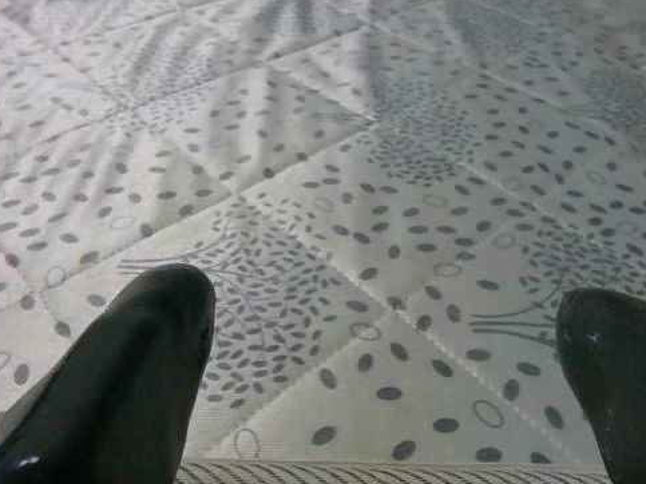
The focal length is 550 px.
1. Tell me if the spot at <288, 329> is farther away than the spot at <217, 457>.
Yep
2. Depth estimate for the spot at <336, 183>, please.
0.278 meters
3. What's the camera depth reading for the spot at <399, 237>?
0.249 meters
4. What's the distance from my viewpoint to the spot at <613, 258>?
0.241 meters
5. Which sits in front relative to the camera, the spot at <113, 146> or the spot at <274, 31>?
The spot at <113, 146>
